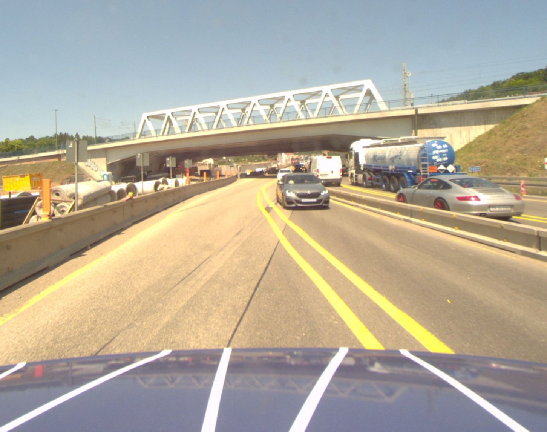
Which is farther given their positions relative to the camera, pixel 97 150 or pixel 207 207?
pixel 97 150

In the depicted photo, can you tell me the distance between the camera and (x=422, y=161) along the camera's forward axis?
18.6m

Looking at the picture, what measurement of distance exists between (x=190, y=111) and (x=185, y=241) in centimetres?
7273

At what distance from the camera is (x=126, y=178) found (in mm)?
56316

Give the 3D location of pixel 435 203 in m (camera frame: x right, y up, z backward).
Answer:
(4.57, 0.42, -10.78)

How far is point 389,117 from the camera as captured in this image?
1659 inches

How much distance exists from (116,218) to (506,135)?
34912 millimetres

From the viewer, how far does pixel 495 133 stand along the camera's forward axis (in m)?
35.2

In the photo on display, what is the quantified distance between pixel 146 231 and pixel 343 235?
216 inches

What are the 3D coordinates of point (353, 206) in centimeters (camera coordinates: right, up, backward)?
(312, 44, -1466)

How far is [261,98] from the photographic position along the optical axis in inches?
2558

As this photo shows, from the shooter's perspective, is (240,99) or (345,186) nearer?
(345,186)

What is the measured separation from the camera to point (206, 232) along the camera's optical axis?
9.55m

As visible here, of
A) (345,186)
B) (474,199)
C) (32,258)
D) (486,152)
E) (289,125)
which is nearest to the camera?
(32,258)

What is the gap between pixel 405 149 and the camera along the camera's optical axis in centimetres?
2081

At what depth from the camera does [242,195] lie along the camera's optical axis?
2222 cm

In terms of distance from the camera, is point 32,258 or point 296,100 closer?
point 32,258

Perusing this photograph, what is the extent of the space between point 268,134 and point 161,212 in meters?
36.6

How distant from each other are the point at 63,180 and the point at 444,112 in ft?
184

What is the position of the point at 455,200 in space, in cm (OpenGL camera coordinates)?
(471, 47, -988)

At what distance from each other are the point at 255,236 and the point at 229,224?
2.12 m

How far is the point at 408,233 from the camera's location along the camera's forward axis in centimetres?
946

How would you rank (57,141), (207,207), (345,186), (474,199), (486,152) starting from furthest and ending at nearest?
(57,141) > (486,152) > (345,186) > (207,207) > (474,199)
